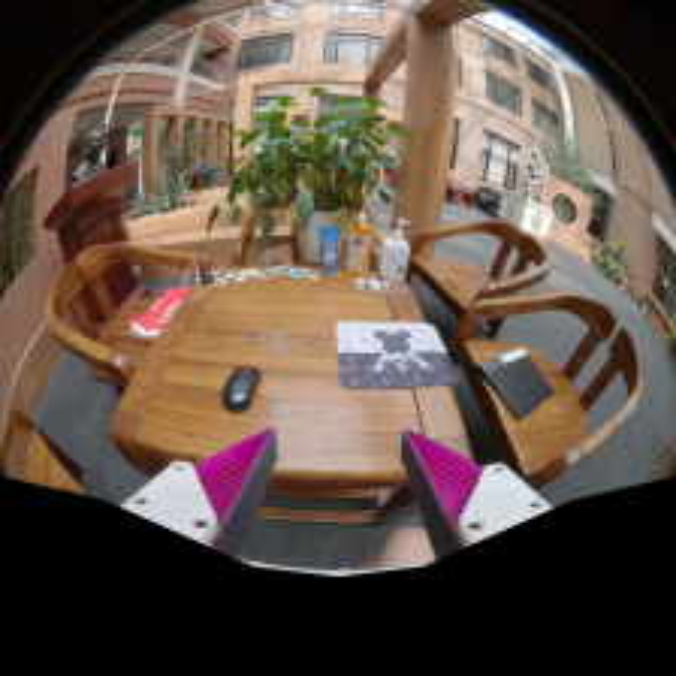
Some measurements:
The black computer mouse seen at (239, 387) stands 3 cm high.
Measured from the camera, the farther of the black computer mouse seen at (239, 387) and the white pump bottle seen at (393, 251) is the white pump bottle.
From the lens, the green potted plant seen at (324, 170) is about 103 cm away.
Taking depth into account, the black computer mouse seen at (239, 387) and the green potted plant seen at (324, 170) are 104 cm apart.
